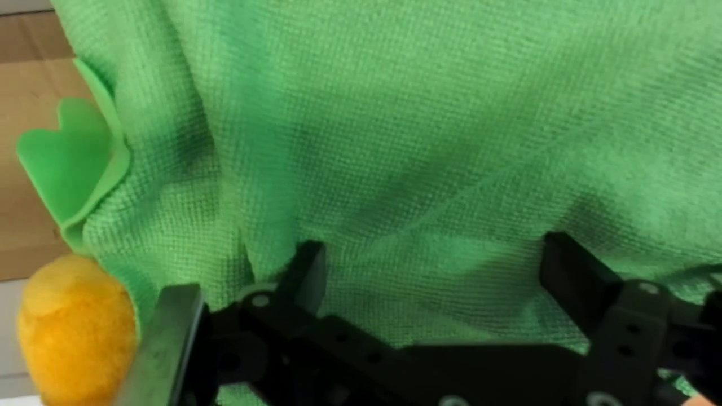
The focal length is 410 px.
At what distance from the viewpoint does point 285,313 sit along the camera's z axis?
104mm

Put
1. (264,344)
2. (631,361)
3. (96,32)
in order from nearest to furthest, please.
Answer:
(631,361) → (264,344) → (96,32)

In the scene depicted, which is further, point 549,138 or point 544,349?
point 549,138

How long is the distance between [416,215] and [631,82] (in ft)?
0.270

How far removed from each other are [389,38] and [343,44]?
1.5 cm

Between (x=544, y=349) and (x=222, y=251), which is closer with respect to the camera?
(x=544, y=349)

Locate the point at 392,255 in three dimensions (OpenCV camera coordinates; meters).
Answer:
(0.012, 0.019, 0.157)

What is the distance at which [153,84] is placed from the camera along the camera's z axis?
0.132 metres

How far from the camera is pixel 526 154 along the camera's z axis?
0.468ft

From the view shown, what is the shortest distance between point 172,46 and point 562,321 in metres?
0.171

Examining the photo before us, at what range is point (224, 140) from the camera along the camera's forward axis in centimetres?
13.3

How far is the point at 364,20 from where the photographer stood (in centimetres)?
13.2

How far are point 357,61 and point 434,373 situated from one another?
0.099m

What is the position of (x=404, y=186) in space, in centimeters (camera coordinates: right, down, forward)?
(1.5, -0.6, 14.7)

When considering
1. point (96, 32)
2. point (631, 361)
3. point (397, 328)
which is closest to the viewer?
point (631, 361)

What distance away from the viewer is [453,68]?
136 mm

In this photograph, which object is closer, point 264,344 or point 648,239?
point 264,344

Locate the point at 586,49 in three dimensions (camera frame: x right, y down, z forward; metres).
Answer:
(0.073, -0.050, 0.135)

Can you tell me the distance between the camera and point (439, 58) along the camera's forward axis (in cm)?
13.5

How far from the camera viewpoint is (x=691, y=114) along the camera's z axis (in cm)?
14.0

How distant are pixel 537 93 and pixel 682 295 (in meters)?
0.095

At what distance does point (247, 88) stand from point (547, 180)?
107 millimetres

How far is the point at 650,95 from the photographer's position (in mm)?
137
